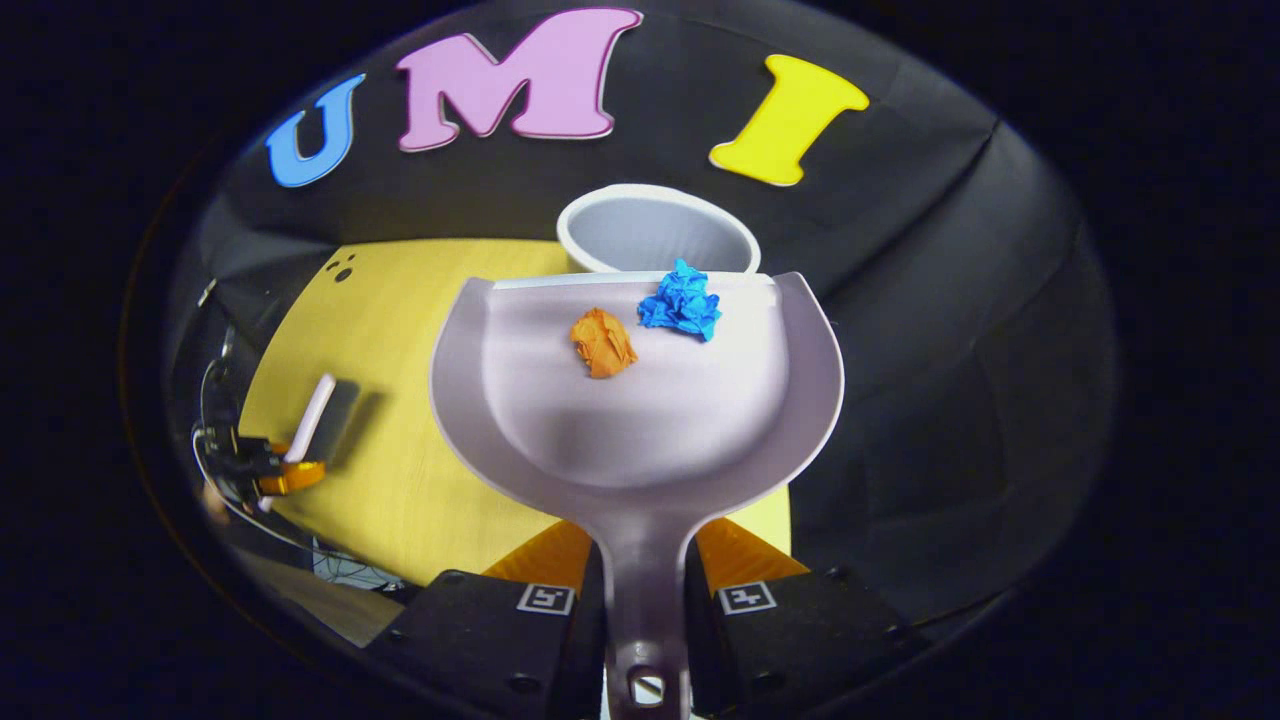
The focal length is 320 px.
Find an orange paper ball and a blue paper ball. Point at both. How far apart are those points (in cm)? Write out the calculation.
Orange paper ball: pixel (603, 342), depth ≈ 17.7 cm
Blue paper ball: pixel (682, 302), depth ≈ 17.6 cm
Gap in the image plane ≈ 5.1 cm
Depth gap = 17.7 - 17.6 = 0.1 cm
Total distance = sqrt(gap in the image plane^2 + depth gap^2) = sqrt(5.1^2 + 0.1^2) = 5.1 cm
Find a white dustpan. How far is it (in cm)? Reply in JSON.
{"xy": [640, 420], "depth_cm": 16.7}
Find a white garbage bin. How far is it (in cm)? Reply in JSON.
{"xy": [655, 230], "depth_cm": 42.4}
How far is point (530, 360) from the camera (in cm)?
18.0
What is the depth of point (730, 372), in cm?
17.6
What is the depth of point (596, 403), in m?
0.171
